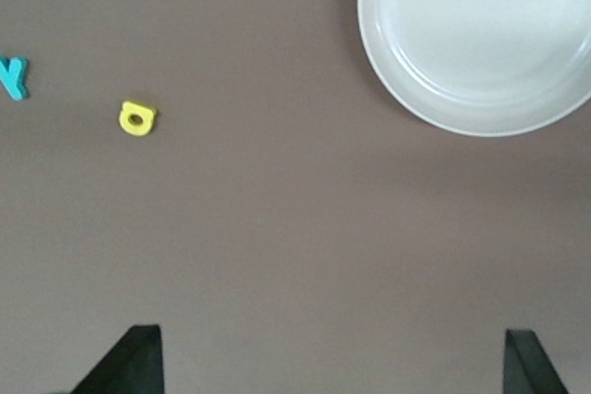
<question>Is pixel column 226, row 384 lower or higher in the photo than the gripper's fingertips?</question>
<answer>lower</answer>
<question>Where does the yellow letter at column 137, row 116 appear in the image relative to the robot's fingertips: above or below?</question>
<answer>above</answer>
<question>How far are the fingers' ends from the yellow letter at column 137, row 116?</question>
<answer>approx. 0.349 m</answer>
